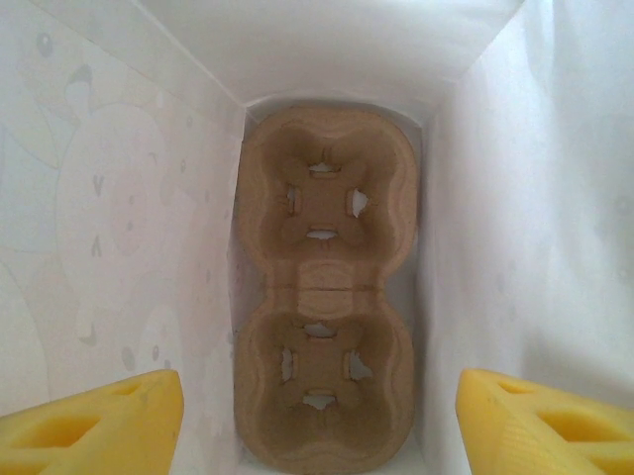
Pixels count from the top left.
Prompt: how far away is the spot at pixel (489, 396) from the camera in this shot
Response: 77 millimeters

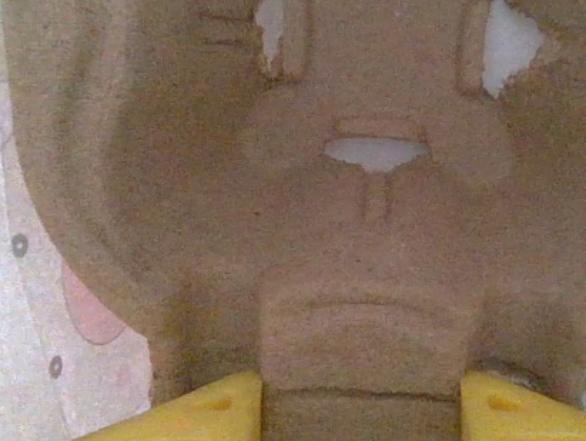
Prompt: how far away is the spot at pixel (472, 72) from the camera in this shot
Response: 107 millimeters

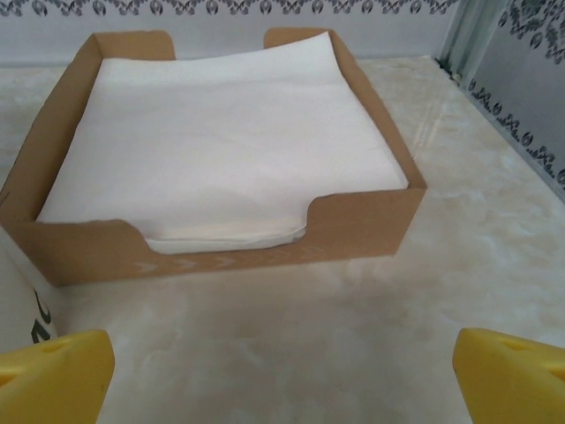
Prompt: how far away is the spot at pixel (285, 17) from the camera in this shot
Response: 399 millimeters

